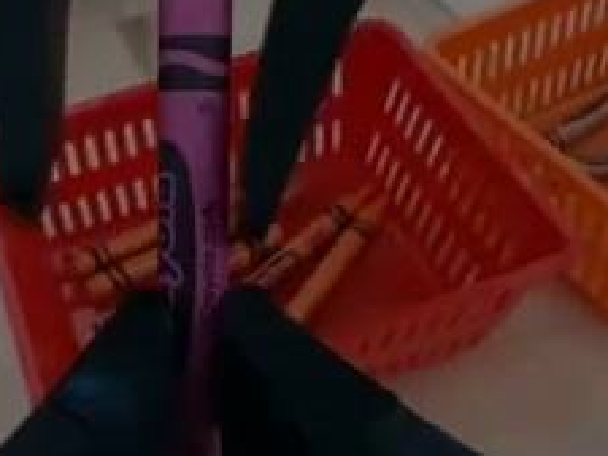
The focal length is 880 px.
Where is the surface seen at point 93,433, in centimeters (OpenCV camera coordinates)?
(-1.6, 1.6, 6.8)

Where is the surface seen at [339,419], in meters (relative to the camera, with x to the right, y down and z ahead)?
(0.002, 0.015, 0.075)

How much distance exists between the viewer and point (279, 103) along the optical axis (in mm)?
103

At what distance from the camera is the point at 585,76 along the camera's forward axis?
0.365 metres

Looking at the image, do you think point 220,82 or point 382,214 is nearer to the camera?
point 220,82

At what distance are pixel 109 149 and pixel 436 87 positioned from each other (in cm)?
11.1

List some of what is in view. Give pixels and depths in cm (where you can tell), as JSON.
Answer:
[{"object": "red basket", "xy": [439, 287]}, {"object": "magenta crayon", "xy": [195, 147], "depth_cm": 9.8}]

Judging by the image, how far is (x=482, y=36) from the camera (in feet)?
1.057

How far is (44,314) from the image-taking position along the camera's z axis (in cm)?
26.0

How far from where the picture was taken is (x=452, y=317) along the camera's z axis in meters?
0.256

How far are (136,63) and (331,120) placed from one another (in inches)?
3.90

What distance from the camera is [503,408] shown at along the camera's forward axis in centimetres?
28.8

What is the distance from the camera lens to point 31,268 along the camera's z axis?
270 mm

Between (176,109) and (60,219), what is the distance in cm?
21.4

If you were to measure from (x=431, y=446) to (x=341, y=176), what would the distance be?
0.269 m

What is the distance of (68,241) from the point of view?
30.4 centimetres

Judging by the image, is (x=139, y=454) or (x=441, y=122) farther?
(x=441, y=122)

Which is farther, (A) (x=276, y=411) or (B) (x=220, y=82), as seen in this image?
(B) (x=220, y=82)
